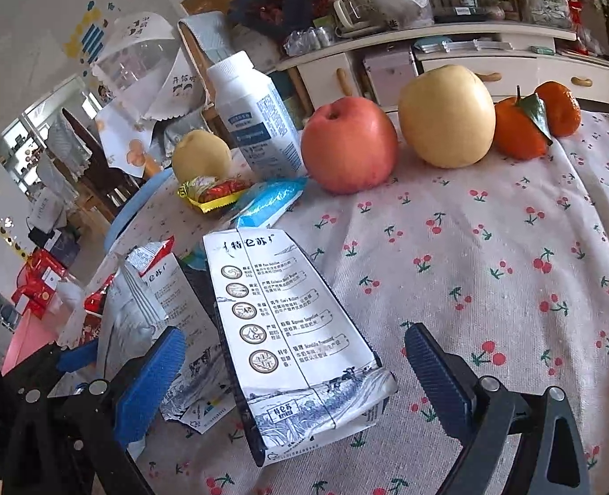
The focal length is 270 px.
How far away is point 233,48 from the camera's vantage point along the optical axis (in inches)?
44.59

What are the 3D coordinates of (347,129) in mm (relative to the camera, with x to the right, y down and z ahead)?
(29, -79, 170)

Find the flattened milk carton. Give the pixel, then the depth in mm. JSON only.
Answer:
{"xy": [290, 349], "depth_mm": 99}

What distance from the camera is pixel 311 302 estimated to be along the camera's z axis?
0.119 m

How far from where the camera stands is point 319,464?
0.313 feet

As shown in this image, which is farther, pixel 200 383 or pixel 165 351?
pixel 200 383

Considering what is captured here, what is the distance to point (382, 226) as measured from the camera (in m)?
0.176

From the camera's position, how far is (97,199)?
135.4cm

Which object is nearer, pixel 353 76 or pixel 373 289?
pixel 373 289

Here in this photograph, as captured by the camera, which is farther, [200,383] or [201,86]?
[201,86]

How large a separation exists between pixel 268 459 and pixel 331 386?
3.5cm

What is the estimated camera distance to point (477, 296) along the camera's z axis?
11.8cm

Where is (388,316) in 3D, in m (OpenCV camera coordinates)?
(0.044, 0.035, 0.134)

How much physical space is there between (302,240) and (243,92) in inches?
5.30

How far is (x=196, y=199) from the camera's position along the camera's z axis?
0.234m

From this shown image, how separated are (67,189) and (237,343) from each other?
6.211 ft

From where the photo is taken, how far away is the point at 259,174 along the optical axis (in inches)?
10.42

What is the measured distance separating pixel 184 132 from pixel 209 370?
57.97 inches
